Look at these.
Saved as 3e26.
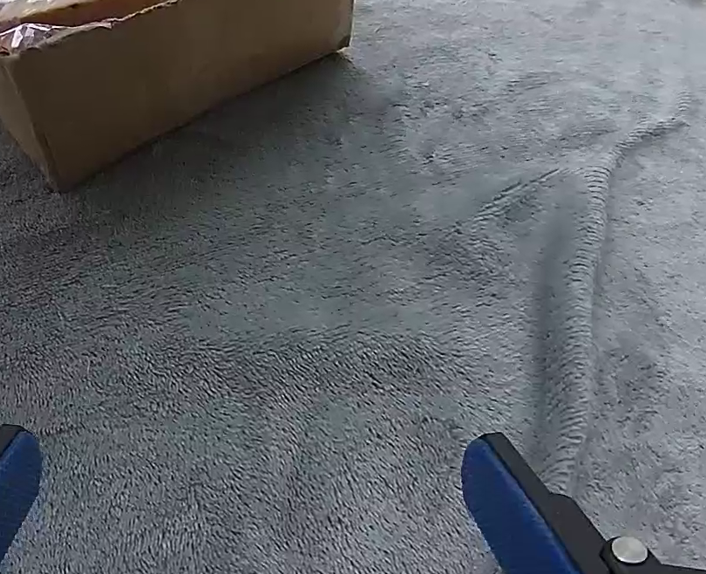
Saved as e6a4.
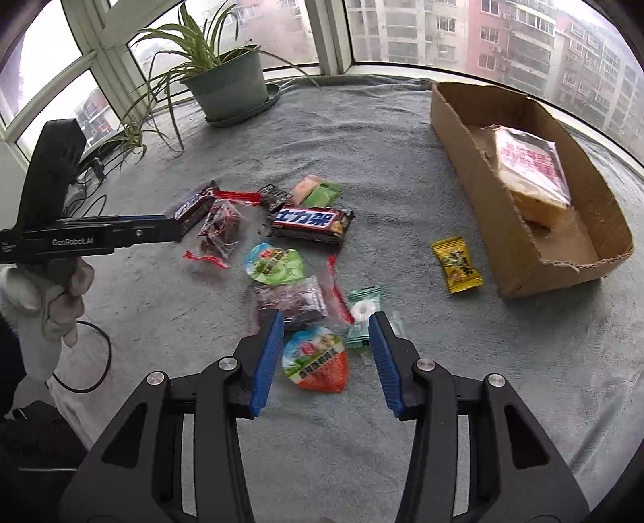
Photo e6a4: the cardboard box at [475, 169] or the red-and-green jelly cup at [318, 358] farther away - The cardboard box
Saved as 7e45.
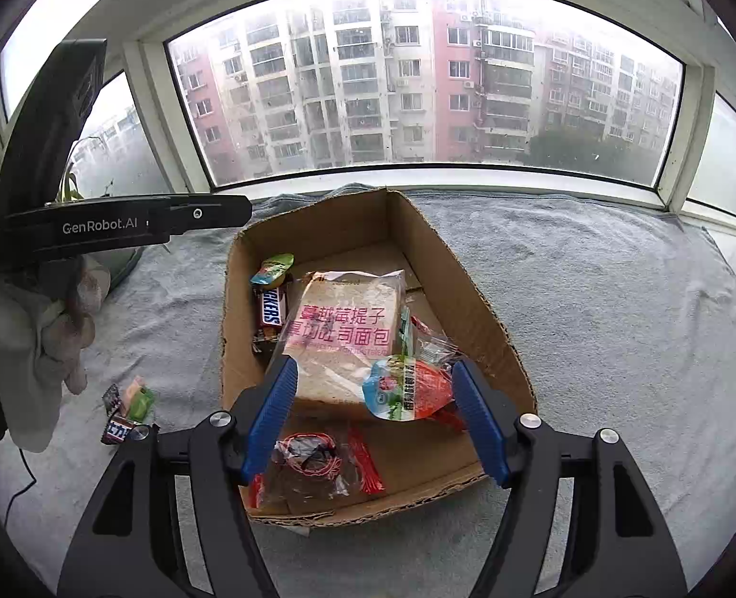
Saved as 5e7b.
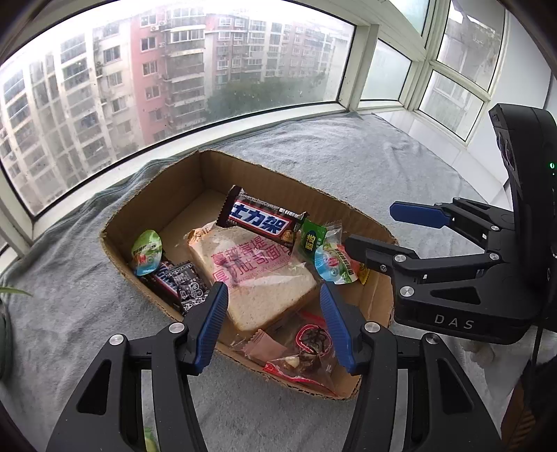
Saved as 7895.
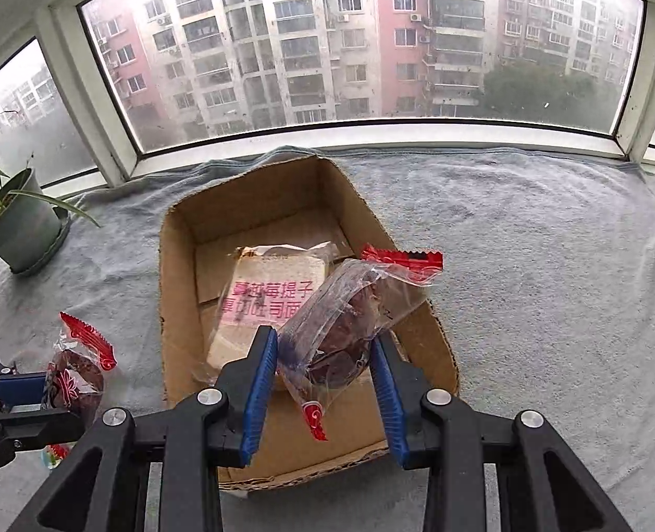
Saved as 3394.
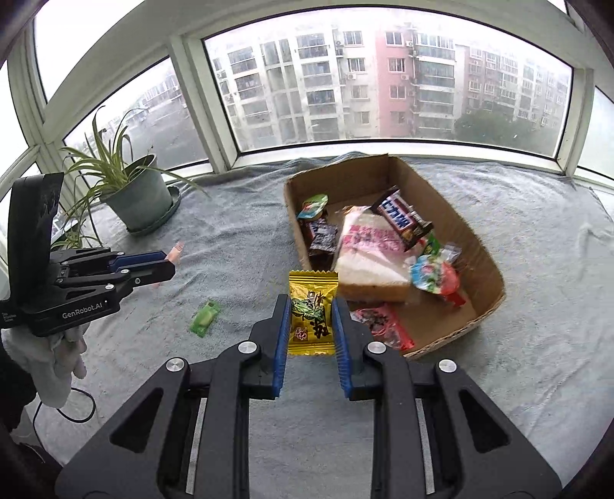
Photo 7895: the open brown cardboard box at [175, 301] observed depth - 0.238 m
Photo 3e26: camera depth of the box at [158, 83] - 0.177 m
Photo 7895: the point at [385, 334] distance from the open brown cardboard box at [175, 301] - 0.195 m
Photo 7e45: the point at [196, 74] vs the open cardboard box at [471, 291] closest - The open cardboard box at [471, 291]
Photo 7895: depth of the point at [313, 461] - 0.193 m
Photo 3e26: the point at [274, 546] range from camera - 0.126 m
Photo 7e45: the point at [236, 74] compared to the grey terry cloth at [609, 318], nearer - The grey terry cloth at [609, 318]
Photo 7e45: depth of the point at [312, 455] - 0.151 m
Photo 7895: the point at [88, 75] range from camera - 0.292 m
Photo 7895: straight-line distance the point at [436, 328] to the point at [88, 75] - 0.508 m
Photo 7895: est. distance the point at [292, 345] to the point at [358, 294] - 0.032 m
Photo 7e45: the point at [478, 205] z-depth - 0.359 m
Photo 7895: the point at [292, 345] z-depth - 0.112 m
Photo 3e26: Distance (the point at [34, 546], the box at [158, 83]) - 0.160 m
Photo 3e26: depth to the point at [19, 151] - 0.190 m
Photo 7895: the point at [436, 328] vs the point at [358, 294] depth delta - 0.086 m
